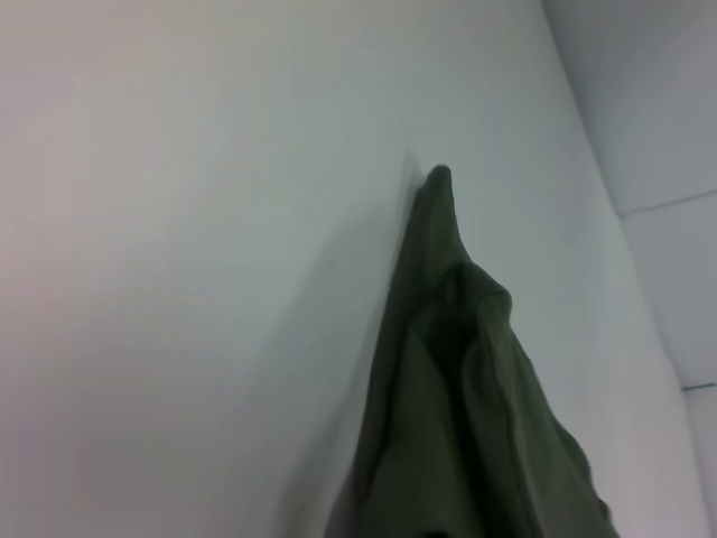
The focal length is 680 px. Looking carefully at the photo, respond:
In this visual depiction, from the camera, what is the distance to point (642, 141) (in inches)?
36.00

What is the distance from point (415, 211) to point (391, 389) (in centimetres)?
9.4

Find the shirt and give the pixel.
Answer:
(472,426)

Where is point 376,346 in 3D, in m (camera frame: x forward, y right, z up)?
(0.233, 0.009, -0.025)

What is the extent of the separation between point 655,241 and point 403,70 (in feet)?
2.61

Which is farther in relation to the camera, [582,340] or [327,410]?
[582,340]

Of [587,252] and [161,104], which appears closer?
[161,104]

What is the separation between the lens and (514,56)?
23.65 inches

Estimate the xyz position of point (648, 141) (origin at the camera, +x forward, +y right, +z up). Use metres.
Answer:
(0.913, 0.394, 0.175)

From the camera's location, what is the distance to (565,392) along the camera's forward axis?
17.74 inches

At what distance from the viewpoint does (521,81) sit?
1.982ft

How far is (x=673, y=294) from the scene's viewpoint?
3.461ft

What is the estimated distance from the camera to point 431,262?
26.6 cm

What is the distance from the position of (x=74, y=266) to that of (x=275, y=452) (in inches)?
2.71

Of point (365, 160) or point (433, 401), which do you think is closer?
point (433, 401)

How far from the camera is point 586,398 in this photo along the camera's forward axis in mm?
507

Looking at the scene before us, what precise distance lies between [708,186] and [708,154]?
0.05 meters

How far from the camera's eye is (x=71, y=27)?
5.66 inches
